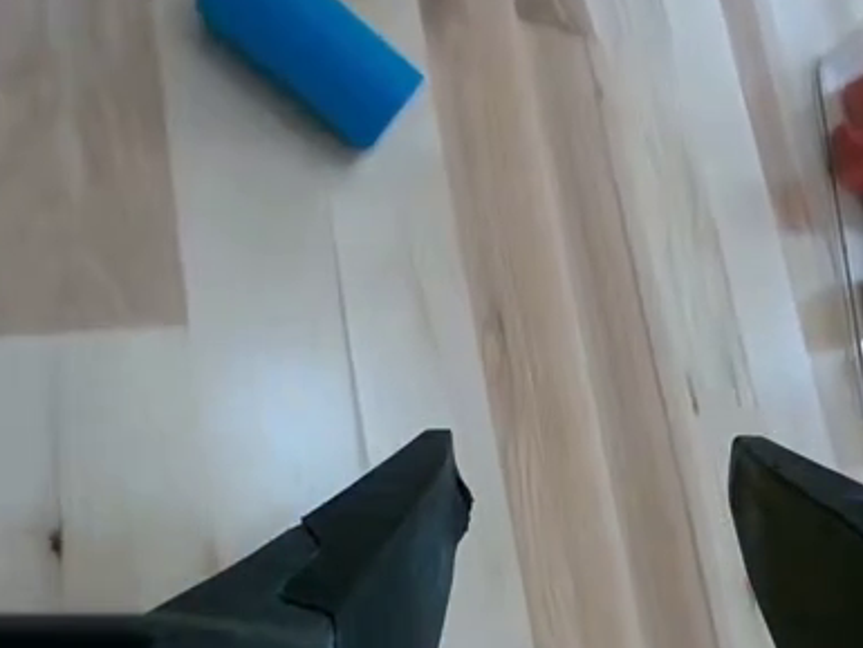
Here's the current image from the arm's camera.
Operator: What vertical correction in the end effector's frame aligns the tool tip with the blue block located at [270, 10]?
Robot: It's 2.8 inches up in the gripper's frame.
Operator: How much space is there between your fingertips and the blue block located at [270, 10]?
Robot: 6.4 inches in a straight line.
